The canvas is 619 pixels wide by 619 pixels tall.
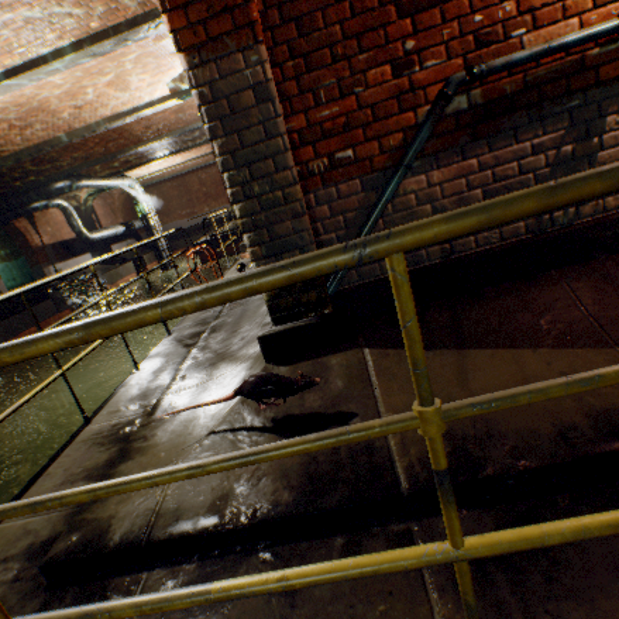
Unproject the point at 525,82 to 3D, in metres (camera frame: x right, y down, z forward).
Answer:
(1.23, -1.29, 2.83)

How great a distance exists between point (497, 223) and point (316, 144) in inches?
89.8

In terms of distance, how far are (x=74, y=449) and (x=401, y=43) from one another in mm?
3710

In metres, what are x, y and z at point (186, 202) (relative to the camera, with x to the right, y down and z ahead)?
(-10.07, -8.55, 37.24)

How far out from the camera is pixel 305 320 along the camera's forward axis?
2.99 metres

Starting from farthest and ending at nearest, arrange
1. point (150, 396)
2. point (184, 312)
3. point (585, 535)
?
point (150, 396) → point (585, 535) → point (184, 312)

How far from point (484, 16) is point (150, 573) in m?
3.41

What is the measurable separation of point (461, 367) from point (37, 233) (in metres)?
25.7

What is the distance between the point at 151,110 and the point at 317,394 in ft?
39.8

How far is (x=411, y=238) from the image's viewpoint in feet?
2.72

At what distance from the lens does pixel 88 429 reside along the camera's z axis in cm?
386

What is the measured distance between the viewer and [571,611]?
53.8 inches

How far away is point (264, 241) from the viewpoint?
2.90 m

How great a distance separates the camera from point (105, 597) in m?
1.89

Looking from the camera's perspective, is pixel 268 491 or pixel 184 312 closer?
pixel 184 312

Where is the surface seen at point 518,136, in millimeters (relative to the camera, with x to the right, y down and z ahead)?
(1240, -1021, 2905)

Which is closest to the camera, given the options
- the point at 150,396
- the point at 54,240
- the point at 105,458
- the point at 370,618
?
the point at 370,618

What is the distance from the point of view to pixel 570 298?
279cm

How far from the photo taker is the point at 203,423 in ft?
9.57

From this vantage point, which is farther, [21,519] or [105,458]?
[105,458]

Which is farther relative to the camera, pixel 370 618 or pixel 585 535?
pixel 370 618

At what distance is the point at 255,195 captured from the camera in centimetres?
282

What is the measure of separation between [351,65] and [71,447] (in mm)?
3494
